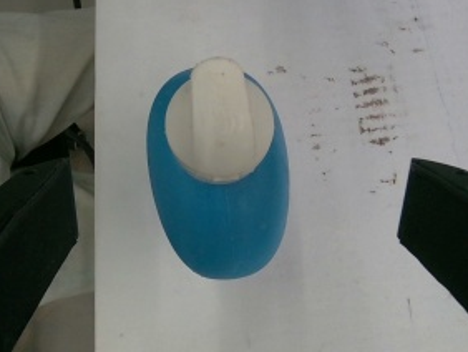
What does the white cap measure across?
1) 2 centimetres
2) 6 centimetres
3) 3 centimetres
4) 10 centimetres
Answer: 3
the blue bottle how wide
1) 4 centimetres
2) 5 centimetres
Answer: 2
